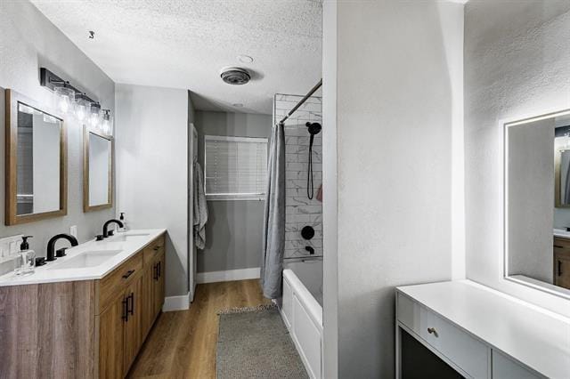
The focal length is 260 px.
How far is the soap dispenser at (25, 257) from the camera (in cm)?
147.5
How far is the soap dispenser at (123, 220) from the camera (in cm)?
280.5
